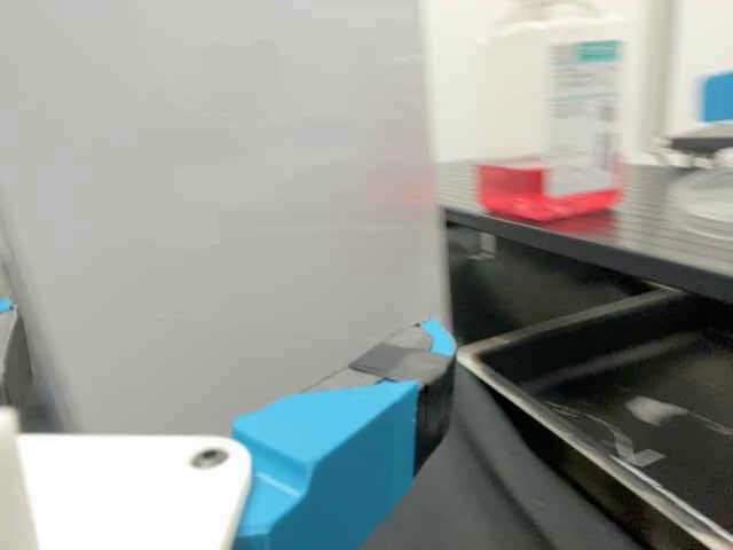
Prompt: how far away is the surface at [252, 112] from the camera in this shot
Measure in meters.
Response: 0.288

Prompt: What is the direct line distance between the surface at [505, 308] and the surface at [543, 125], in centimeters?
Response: 29.4

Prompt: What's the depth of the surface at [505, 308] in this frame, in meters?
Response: 0.561

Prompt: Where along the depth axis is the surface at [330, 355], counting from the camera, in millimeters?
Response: 340

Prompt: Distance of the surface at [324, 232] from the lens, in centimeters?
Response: 32.3

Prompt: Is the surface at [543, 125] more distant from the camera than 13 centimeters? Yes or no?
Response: yes

